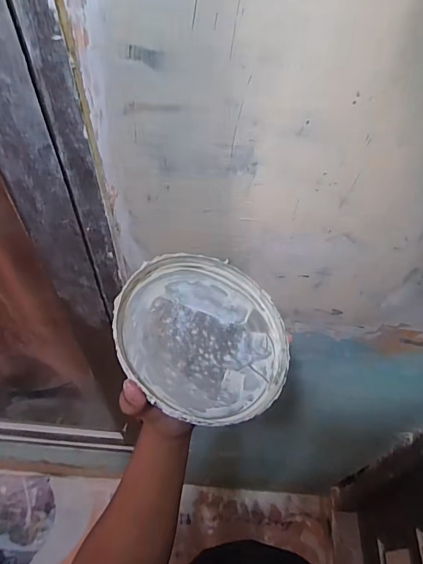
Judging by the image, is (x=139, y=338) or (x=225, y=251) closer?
(x=139, y=338)

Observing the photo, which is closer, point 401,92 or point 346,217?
point 401,92

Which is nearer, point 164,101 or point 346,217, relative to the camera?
point 164,101

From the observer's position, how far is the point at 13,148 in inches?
15.14

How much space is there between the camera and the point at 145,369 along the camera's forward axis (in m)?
0.30

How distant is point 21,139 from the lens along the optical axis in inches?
14.73

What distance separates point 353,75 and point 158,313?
24.3 cm

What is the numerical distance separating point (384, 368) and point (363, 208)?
362 mm

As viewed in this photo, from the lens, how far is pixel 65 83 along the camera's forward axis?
0.32m

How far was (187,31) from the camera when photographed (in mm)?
284

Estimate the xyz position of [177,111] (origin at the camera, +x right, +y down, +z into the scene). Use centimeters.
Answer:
(-2.9, -14.5, 33.3)

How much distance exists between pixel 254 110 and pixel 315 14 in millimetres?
79

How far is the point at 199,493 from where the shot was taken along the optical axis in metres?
1.39

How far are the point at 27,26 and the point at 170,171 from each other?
0.511 ft

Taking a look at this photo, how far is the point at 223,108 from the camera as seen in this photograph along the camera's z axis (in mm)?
326

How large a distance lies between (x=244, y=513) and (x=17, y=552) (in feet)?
2.46

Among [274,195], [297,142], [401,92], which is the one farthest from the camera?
[274,195]

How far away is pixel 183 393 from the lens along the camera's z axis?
11.93 inches

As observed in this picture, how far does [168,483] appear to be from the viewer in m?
0.39

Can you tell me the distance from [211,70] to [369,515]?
1.40 meters

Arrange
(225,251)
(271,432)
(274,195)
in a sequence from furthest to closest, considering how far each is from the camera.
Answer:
(271,432)
(225,251)
(274,195)

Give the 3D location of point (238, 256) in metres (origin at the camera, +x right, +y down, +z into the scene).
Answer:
(0.032, -0.030, 0.463)

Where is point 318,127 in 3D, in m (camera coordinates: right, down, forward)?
(0.091, -0.131, 0.331)
